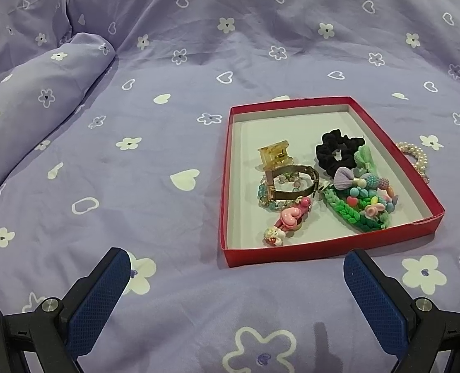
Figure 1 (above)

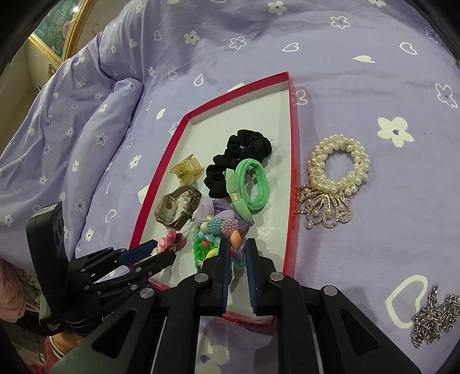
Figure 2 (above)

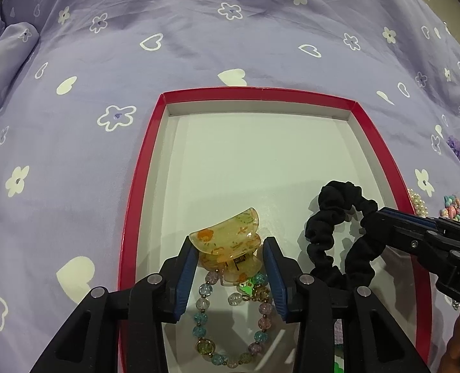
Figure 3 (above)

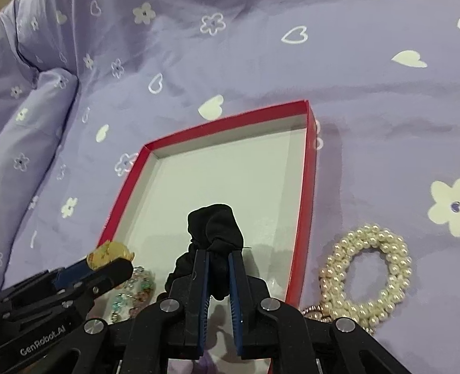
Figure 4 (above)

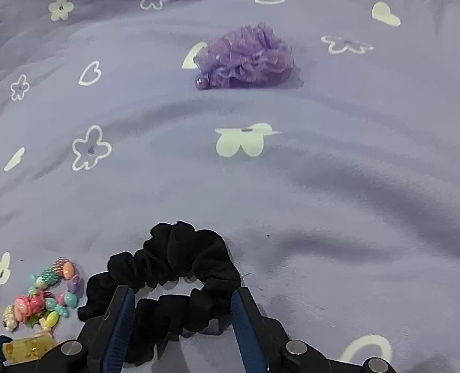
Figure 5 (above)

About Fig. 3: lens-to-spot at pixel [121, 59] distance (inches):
8.2
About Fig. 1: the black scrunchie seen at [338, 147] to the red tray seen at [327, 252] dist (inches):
6.4
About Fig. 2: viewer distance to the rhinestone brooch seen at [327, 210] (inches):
4.7
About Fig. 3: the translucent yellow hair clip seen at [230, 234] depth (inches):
4.1
